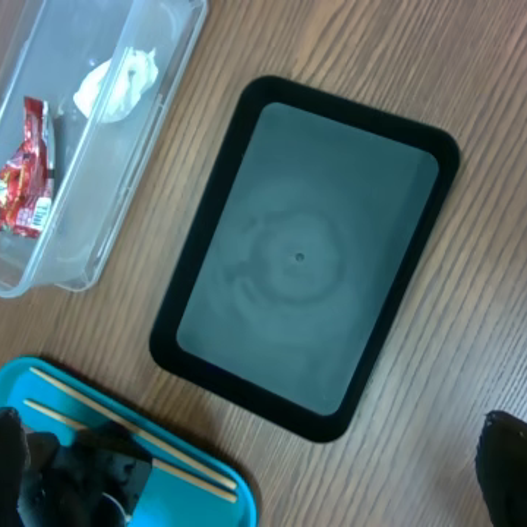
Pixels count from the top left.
Is the black bin at pixel (297, 258) inside 0.2 m of the manipulator's finger tips?
A: No B: Yes
A
